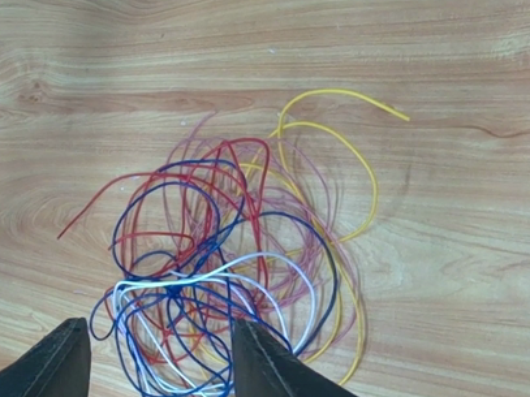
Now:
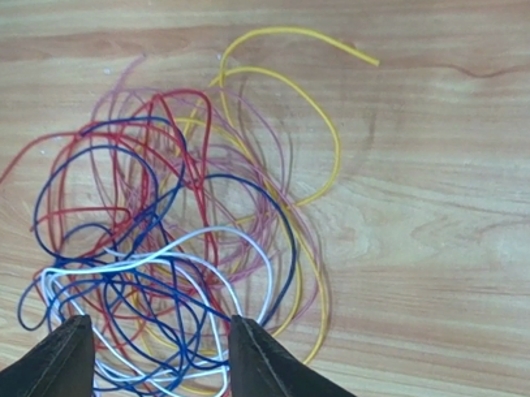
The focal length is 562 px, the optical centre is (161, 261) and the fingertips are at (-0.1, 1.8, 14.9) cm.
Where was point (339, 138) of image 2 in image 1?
[378, 184]
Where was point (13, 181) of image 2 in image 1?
[94, 213]
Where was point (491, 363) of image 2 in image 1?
[513, 391]
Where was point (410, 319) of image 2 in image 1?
[438, 347]
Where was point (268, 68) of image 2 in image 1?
[321, 123]
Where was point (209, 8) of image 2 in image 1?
[272, 75]
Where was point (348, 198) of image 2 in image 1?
[385, 236]
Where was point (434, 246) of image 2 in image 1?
[461, 281]
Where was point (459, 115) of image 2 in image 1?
[483, 168]
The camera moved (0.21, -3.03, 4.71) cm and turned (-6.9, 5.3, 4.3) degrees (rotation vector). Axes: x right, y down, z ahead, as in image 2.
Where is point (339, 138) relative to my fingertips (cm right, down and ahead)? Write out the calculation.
Match in image 1: (378, 184)
Lens distortion: small
Without the rotation = (378, 184) rotated by (6.9, -5.3, -4.3) degrees = (316, 103)
Disparity in y = 103 - 138 = -35 px
Pixels from centre = 103 - 261 = -158 px
Depth = (focal length · move down - pixels from centre · move ahead) / disparity = (562 · (-3.03) - (-158) · 4.71) / (-35) = (-1702.86 - (-744.18)) / (-35) = -958.68 / (-35) = 27.4 cm
Right of the camera = (x - centre x) · depth / focal length = (339 - 161) · 27.4 / 562 = 8.7 cm
Down from the camera = (y - centre y) · depth / focal length = (138 - 261) · 27.4 / 562 = -6.0 cm
From the fingertips = (right, down, depth) - fingertips = (8.7, -6.0, 27.4) - (-0.1, 1.8, 14.9) = (8.8, -7.8, 12.5) cm
Would closing now pinch that exact spot? no
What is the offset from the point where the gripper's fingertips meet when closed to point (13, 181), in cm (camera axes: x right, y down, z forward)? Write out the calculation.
Match in image 1: (94, 213)
Lens distortion: small
Without the rotation = (94, 213) rotated by (6.9, -5.3, -4.3) degrees = (33, 150)
Disparity in y = 150 - 181 = -31 px
Pixels from centre = 150 - 261 = -111 px
Depth = (focal length · move down - pixels from centre · move ahead) / disparity = (562 · (-3.03) - (-111) · 4.71) / (-31) = (-1702.86 - (-522.81)) / (-31) = -1180.05 / (-31) = 38.1 cm
Right of the camera = (x - centre x) · depth / focal length = (13 - 161) · 38.1 / 562 = -10.0 cm
Down from the camera = (y - centre y) · depth / focal length = (181 - 261) · 38.1 / 562 = -5.4 cm
From the fingertips = (right, down, depth) - fingertips = (-10.0, -5.4, 38.1) - (-0.1, 1.8, 14.9) = (-9.9, -7.2, 23.2) cm
Would closing now pinch that exact spot? no
